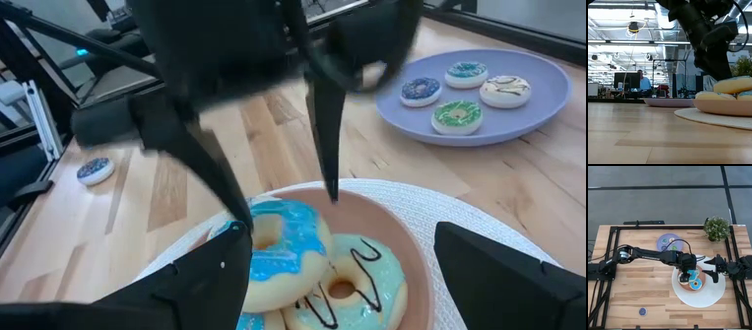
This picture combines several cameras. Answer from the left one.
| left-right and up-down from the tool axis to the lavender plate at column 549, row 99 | right: 23.8 cm, up: 1.7 cm |
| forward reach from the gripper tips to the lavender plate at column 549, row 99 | 24.5 cm |
